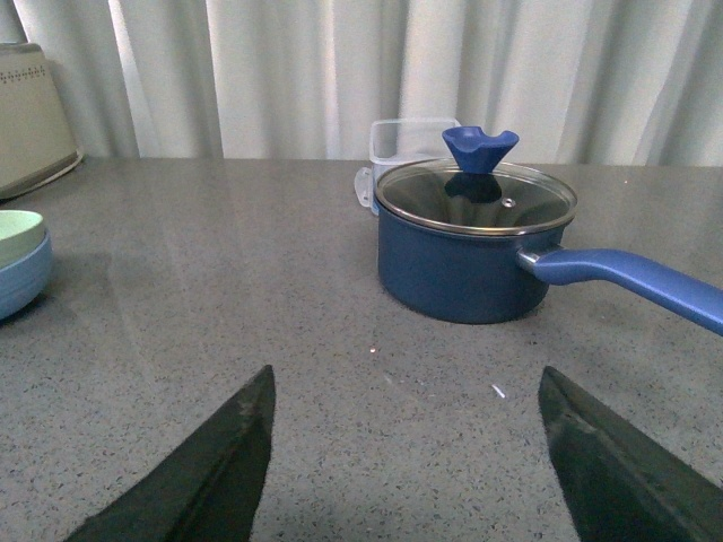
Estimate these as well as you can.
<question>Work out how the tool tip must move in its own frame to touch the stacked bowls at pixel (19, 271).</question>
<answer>left: 279mm / down: 103mm / forward: 230mm</answer>
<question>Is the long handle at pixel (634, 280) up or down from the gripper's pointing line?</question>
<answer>down</answer>
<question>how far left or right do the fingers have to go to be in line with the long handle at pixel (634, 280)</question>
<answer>right: 151mm</answer>
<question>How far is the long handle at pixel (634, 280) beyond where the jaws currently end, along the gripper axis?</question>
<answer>150mm</answer>
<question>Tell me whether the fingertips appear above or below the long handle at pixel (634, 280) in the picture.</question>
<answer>below</answer>
